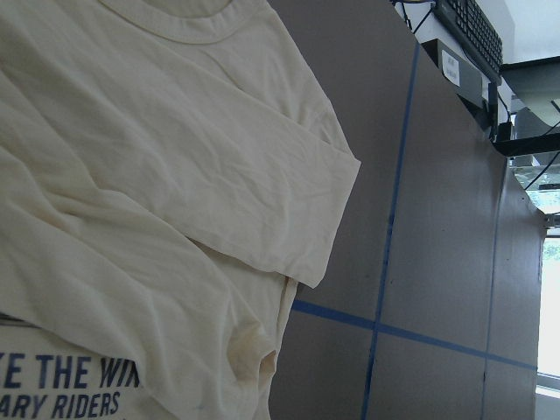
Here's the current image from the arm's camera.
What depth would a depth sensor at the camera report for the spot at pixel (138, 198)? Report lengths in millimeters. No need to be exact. 261
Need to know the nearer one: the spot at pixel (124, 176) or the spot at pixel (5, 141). spot at pixel (5, 141)
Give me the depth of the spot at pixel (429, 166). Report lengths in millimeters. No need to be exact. 591
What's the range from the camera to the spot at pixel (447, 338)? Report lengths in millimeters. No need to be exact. 620
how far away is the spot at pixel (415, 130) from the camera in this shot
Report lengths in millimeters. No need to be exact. 562
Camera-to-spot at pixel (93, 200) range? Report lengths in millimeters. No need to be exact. 239
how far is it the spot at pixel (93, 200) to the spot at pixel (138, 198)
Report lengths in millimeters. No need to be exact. 29
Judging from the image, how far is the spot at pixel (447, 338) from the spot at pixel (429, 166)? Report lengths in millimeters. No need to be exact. 263
